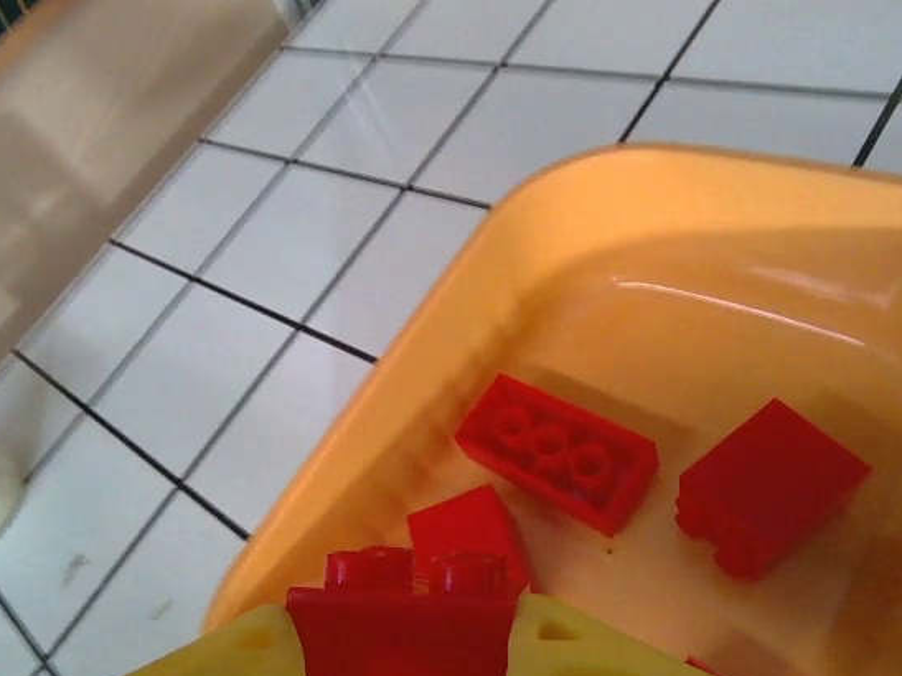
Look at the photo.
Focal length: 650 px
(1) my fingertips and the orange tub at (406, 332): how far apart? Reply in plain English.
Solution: Approximately 141 millimetres.
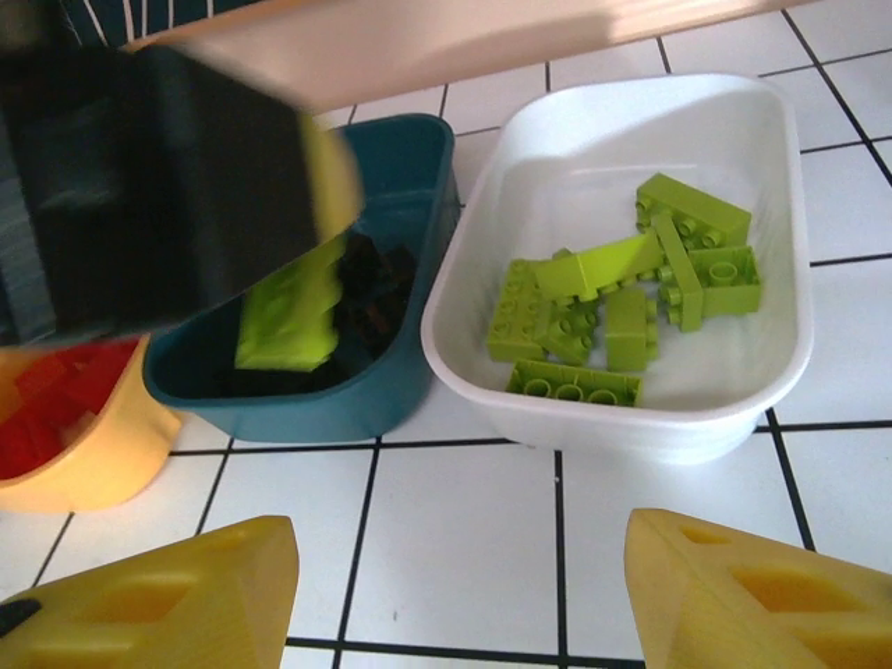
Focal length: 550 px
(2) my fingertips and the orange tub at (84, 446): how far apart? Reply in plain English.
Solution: Approximately 267 millimetres.
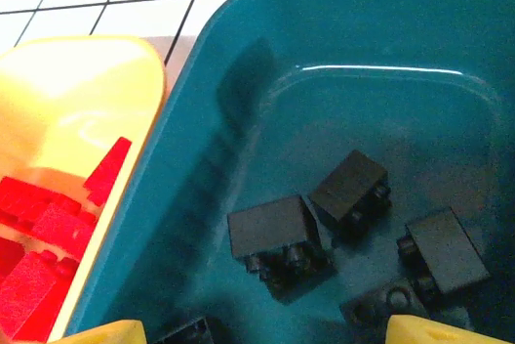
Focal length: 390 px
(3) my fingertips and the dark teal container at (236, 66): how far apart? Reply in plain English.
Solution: Approximately 163 millimetres.
